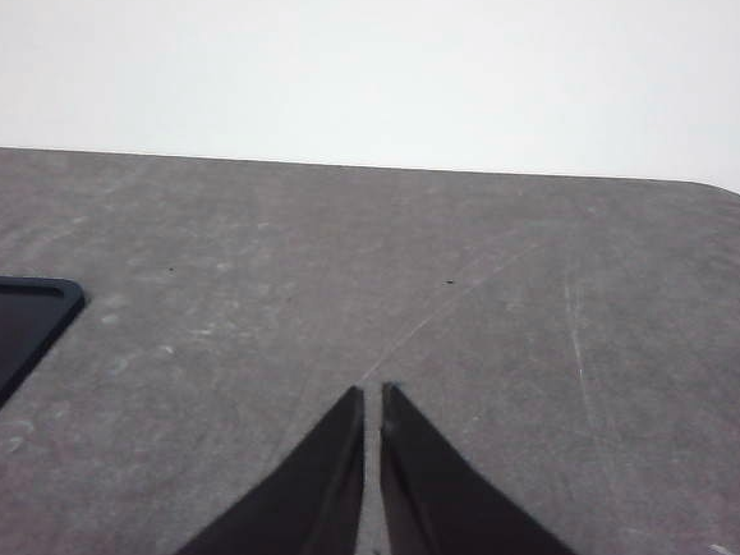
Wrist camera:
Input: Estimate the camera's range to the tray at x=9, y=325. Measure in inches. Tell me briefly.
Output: The depth is 15.0 in.
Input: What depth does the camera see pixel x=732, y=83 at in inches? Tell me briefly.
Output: 25.7 in, roughly.
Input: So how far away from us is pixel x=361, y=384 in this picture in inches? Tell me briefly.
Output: Pixel x=361, y=384 sits about 13.9 in away.
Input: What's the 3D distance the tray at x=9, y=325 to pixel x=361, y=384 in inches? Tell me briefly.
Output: It's about 9.2 in.
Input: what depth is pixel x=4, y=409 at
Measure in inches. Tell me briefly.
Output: 12.6 in or so.
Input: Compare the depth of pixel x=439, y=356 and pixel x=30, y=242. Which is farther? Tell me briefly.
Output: Pixel x=30, y=242 is the more distant one.
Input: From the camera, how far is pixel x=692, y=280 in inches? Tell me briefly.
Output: Depth: 19.5 in.
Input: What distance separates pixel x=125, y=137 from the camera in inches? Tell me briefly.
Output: 27.6 in.
